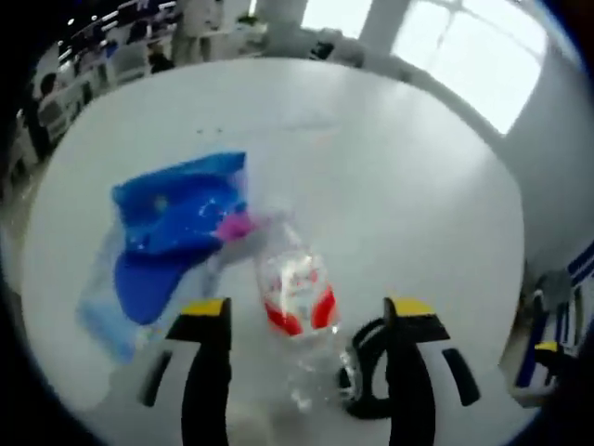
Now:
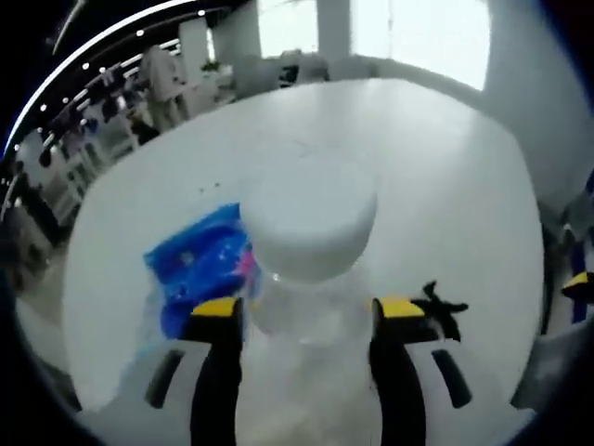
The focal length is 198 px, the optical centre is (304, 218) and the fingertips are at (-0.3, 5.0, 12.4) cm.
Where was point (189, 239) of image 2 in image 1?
[169, 181]
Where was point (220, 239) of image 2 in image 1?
[204, 190]
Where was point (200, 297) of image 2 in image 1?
[165, 254]
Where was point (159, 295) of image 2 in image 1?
[119, 238]
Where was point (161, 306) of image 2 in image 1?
[118, 252]
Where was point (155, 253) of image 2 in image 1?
[126, 188]
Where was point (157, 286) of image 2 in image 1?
[118, 228]
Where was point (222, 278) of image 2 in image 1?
[195, 237]
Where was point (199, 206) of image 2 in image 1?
[193, 148]
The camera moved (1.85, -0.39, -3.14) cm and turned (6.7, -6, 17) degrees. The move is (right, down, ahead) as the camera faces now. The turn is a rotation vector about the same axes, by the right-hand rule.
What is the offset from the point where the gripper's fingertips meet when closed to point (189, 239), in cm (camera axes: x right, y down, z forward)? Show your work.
Match in image 1: (169, 181)
Lens distortion: too large to triangulate
Estimated depth ≈ 18.7 cm
Right of the camera ≈ -12.5 cm
Down from the camera ≈ 2.2 cm
Offset = (right, down, depth) - fingertips = (-12.5, 2.2, 18.7) - (-0.3, 5.0, 12.4) = (-12.2, -2.8, 6.3) cm
Between the fingers? no
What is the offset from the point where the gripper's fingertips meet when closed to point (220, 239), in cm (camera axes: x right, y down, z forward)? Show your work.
Match in image 1: (204, 190)
Lens distortion: small
Without the rotation = (204, 190) rotated by (-6.7, 6, -17) degrees = (228, 240)
Disparity in x = 228 - 220 = 8 px, too small to triangulate
Estimated depth ≈ 19.9 cm
Right of the camera ≈ -9.1 cm
Down from the camera ≈ 2.2 cm
Offset = (right, down, depth) - fingertips = (-9.1, 2.2, 19.9) - (-0.3, 5.0, 12.4) = (-8.8, -2.8, 7.5) cm
Between the fingers? no
